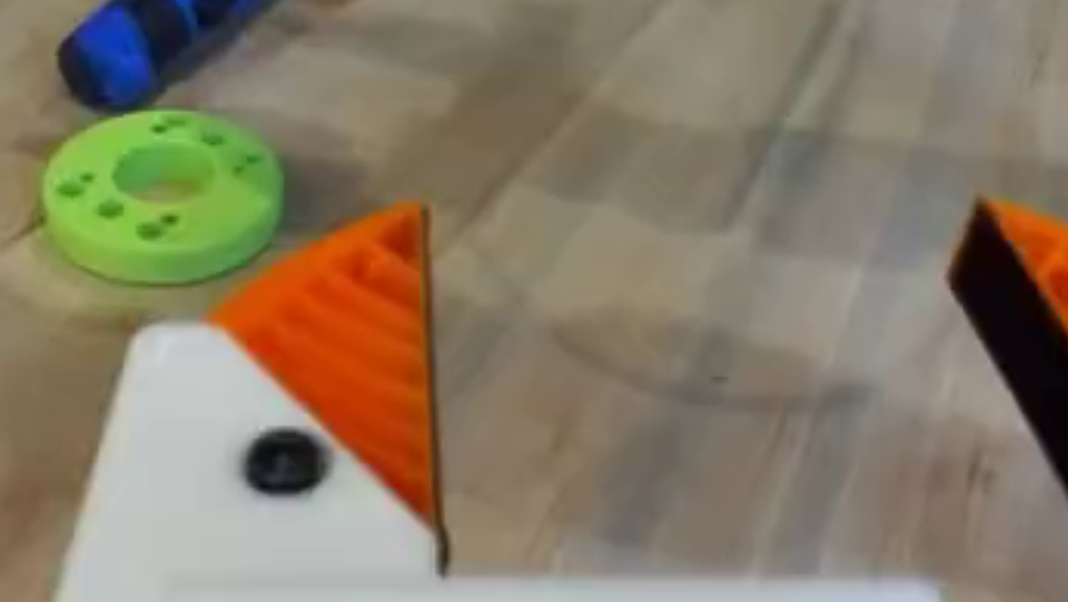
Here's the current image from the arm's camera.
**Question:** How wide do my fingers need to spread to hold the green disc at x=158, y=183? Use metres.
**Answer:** approx. 0.086 m

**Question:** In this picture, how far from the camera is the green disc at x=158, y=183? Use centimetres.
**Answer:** approx. 44.1 cm

